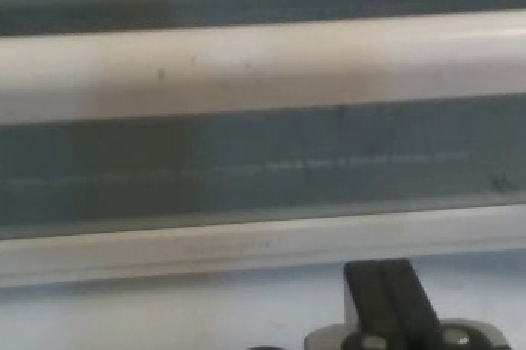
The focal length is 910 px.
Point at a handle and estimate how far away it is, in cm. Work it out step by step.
Location: (220, 66)
Edges: (215, 28), (220, 111)
Size in pixels = √((220 − 215)² + (111 − 28)²) = 83 px
True size ≈ 2.2 cm
Distance = focal length × true size ÷ size in pixels = 910 × 2.2 ÷ 83 = 24.1 cm
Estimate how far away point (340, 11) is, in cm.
28.5
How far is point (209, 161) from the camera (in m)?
0.508
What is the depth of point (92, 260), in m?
0.446
